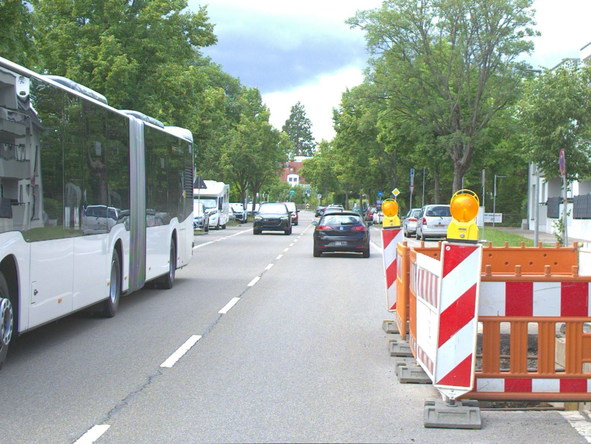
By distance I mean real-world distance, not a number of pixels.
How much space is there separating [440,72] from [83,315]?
65.9 m

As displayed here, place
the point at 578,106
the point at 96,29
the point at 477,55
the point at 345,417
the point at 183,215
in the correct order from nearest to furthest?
the point at 345,417, the point at 183,215, the point at 578,106, the point at 96,29, the point at 477,55

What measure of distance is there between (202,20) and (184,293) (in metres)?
30.0

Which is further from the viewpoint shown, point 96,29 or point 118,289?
point 96,29

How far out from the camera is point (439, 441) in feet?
28.1

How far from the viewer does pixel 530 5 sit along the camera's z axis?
2628 inches

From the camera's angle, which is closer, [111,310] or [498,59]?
[111,310]

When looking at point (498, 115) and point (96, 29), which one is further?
point (498, 115)

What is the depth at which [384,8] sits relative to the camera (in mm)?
71215

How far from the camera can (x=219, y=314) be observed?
18357 mm

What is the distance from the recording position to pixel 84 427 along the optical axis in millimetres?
9054

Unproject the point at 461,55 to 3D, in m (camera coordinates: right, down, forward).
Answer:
(9.66, -9.59, 73.62)

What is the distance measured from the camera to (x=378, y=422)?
30.2 ft

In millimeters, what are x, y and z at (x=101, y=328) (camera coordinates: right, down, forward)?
(-2478, 1343, 16145)

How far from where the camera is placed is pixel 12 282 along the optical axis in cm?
1129

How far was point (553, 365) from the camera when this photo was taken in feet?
50.1

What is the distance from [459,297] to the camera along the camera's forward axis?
9056mm

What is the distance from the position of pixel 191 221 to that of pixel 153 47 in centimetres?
2600

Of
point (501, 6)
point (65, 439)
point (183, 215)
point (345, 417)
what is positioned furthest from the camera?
point (501, 6)

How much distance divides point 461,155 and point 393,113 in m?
5.01

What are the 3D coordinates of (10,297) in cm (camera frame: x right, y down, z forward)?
(-252, 66, 1121)

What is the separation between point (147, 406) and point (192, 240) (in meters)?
14.4

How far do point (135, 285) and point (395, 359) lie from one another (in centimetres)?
618
